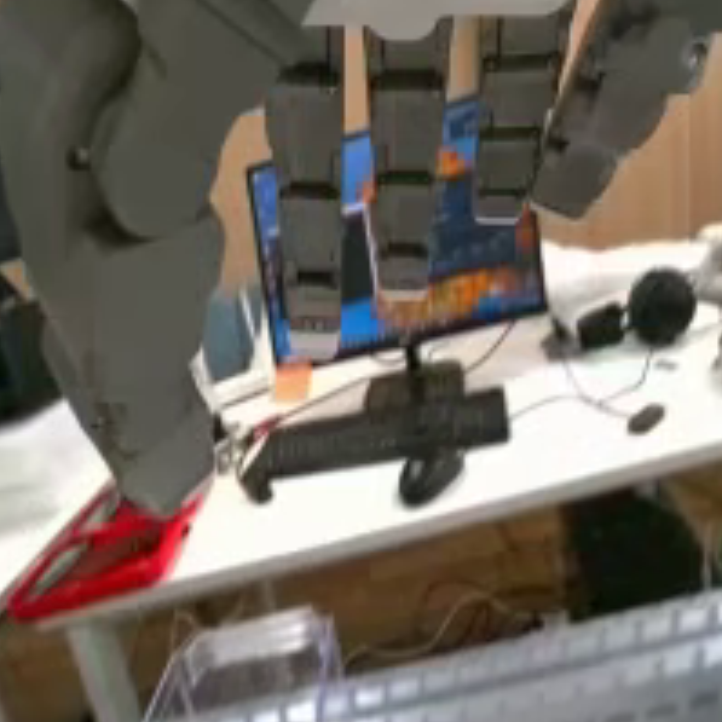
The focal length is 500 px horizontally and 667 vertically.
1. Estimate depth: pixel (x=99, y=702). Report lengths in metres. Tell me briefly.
It's roughly 0.690 metres from the lens.
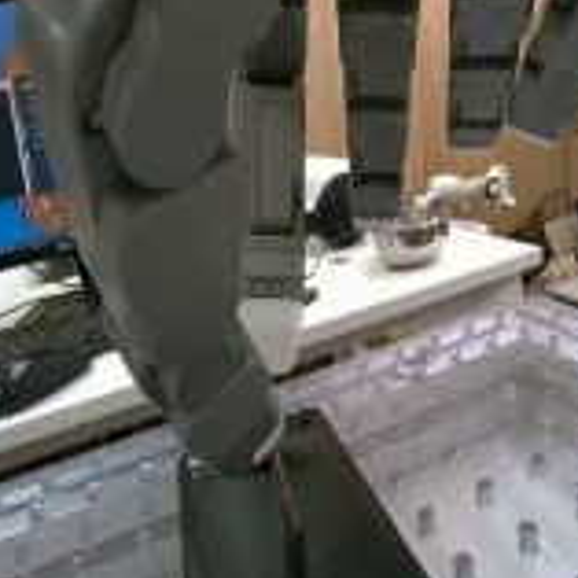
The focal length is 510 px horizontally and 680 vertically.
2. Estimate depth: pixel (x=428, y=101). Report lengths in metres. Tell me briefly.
It's roughly 2.734 metres from the lens.
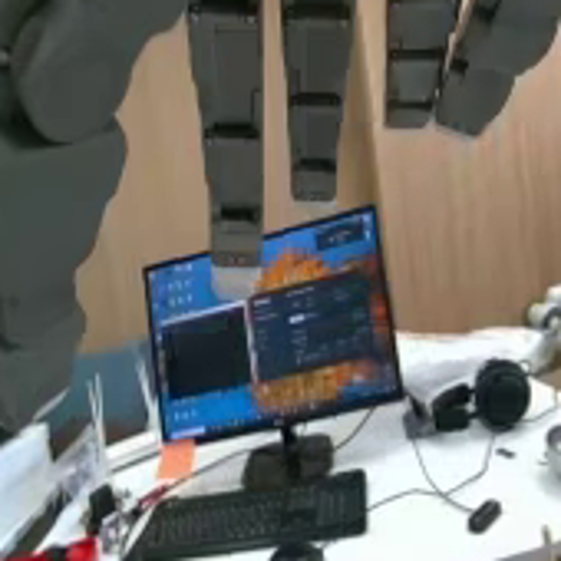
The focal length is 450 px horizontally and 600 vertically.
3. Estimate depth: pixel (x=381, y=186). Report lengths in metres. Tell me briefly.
It's roughly 2.595 metres from the lens.
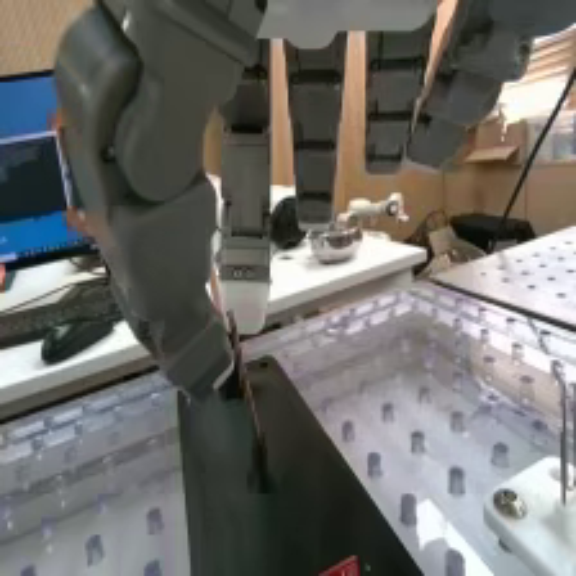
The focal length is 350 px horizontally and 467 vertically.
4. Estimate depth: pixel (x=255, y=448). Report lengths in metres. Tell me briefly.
It's roughly 0.150 metres from the lens.
